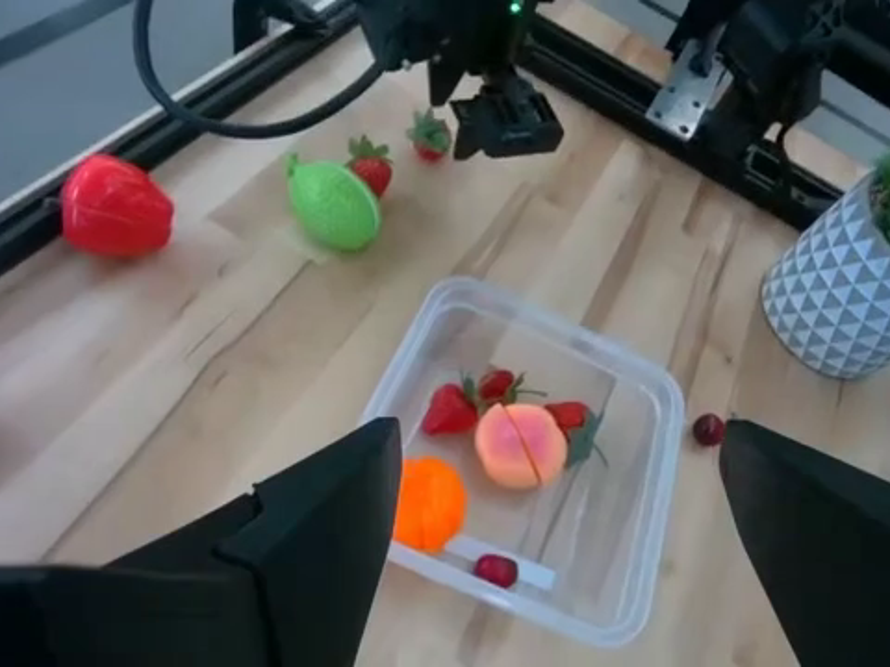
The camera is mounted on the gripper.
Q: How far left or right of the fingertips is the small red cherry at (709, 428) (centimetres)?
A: right: 13.3 cm
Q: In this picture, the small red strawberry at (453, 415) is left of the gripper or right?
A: left
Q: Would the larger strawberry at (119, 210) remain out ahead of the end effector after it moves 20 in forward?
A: no
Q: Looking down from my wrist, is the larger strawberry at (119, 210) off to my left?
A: yes
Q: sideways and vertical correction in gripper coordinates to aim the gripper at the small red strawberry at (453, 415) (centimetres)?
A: left: 4.6 cm and down: 11.8 cm
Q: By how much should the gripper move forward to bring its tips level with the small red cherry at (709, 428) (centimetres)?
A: 28.8 cm
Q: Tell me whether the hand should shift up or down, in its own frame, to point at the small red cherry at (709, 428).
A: down
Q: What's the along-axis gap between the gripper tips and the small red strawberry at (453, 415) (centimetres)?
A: 24.0 cm
